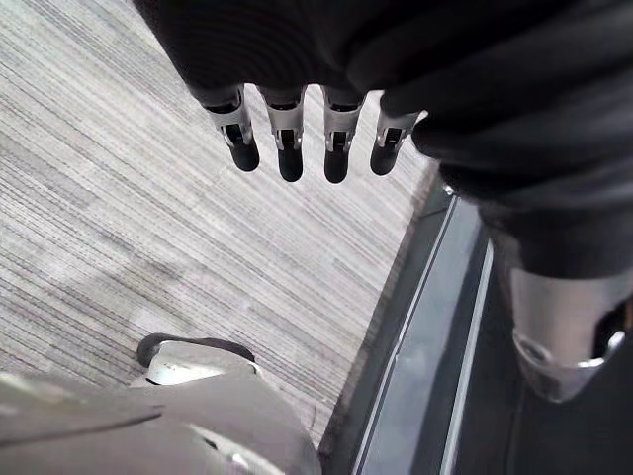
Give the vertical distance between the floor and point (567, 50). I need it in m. 0.575m
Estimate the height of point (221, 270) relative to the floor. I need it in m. 0.000m
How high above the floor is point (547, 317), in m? 0.545m
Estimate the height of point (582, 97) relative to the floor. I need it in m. 0.573m
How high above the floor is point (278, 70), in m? 0.529m
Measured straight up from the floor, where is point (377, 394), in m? 0.131m
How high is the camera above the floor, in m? 0.591m
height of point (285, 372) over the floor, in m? 0.000m
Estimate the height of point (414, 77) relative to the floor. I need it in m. 0.555m
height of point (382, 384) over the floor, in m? 0.131m
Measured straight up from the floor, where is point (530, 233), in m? 0.554m
